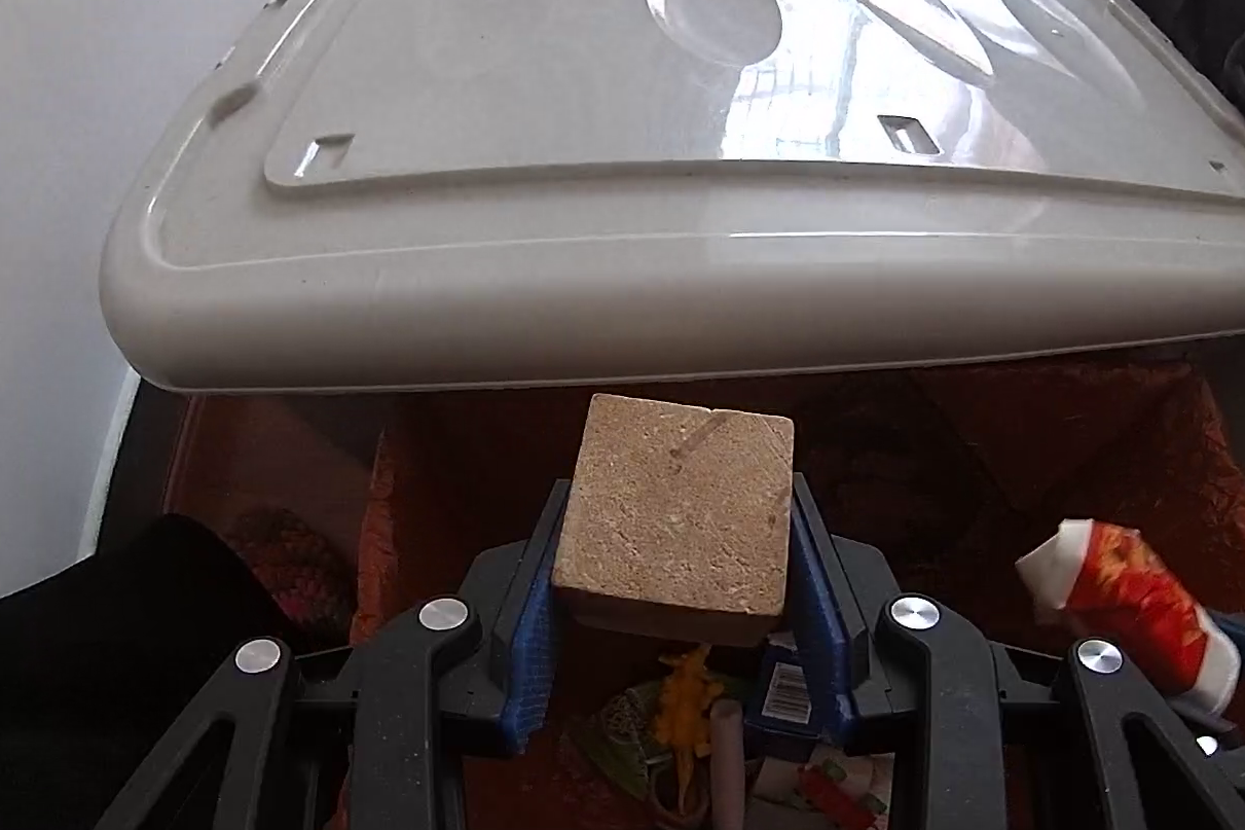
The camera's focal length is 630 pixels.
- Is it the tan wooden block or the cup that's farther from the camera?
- Of the tan wooden block and the cup, the one farther from the camera is the cup.
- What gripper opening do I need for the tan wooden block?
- A gripper closing on the tan wooden block needs an opening of about 1.3 in.
